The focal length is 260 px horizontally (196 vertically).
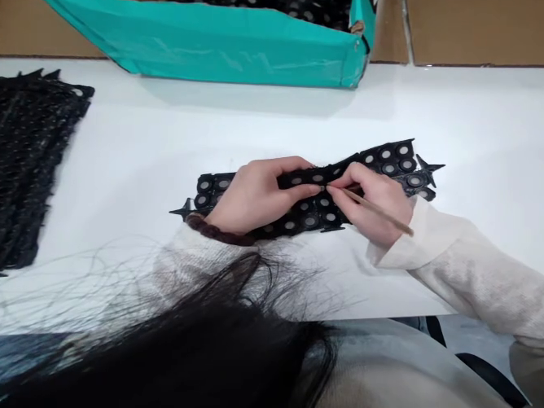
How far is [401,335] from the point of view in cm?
32.6

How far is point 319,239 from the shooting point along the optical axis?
0.273 metres

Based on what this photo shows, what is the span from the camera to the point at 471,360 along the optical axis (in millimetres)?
360

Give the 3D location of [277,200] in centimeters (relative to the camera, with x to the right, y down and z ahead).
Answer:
(0.7, -0.4, 23.3)

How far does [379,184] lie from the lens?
206mm

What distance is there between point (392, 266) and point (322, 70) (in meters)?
0.291

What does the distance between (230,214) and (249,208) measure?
0.056ft

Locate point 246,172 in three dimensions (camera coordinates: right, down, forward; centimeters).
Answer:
(-1.9, -3.6, 24.1)

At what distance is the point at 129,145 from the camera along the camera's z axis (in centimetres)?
36.7

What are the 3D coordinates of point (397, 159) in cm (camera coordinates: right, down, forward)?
(14.2, -6.9, 27.2)

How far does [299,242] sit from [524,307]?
21.9 centimetres

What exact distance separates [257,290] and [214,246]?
8.5cm

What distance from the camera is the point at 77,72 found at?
41.7 cm

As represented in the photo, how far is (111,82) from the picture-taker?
1.323ft

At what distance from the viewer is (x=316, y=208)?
0.905ft

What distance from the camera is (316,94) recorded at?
334 mm
